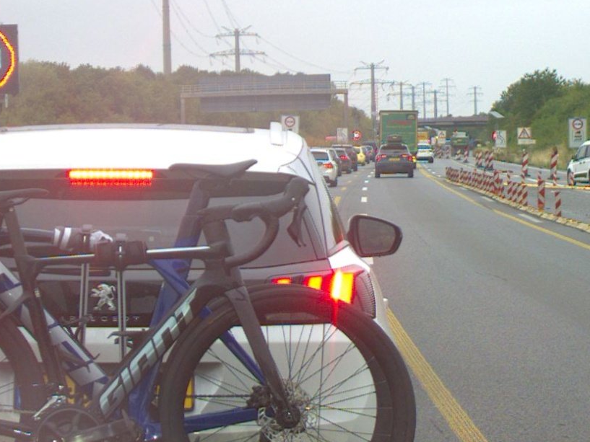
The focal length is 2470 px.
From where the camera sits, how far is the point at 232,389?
281 inches

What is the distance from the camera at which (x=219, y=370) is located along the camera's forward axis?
265 inches

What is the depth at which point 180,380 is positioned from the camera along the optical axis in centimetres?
707

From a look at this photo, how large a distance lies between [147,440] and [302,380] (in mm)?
797

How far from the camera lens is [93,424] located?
22.8 ft

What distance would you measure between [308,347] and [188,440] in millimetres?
825

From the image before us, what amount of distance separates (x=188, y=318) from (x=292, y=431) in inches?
16.6

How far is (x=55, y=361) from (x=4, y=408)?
0.26 metres

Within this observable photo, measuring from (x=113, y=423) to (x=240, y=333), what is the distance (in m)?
0.49

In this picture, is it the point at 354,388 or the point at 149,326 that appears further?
the point at 354,388

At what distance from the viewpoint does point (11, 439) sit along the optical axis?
664 centimetres

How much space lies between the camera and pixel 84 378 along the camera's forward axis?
665cm

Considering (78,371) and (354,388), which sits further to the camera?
(354,388)

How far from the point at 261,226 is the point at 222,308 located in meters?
1.22

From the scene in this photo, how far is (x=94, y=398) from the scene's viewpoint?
6.92 m

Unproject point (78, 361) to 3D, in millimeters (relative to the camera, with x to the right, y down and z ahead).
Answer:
(-586, 379, 6692)

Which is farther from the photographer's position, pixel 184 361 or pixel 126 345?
pixel 126 345

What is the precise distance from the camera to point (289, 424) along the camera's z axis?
21.5 feet

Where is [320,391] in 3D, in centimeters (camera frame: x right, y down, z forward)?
(7, 49, 710)

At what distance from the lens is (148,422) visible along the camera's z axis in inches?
259

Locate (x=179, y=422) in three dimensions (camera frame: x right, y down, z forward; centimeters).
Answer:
(-30, 52, 642)
